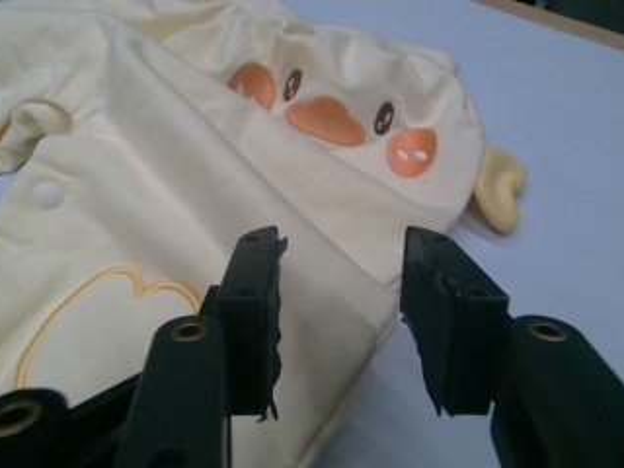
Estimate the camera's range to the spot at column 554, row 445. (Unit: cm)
Depth: 5.2 centimetres.
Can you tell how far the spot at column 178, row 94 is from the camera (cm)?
17.0 centimetres.
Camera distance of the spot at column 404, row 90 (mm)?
I'd say 210 millimetres.
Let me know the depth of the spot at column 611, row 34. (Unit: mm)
I'd estimate 394 millimetres.
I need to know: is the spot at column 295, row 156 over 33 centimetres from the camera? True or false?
False
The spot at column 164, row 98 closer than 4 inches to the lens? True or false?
False
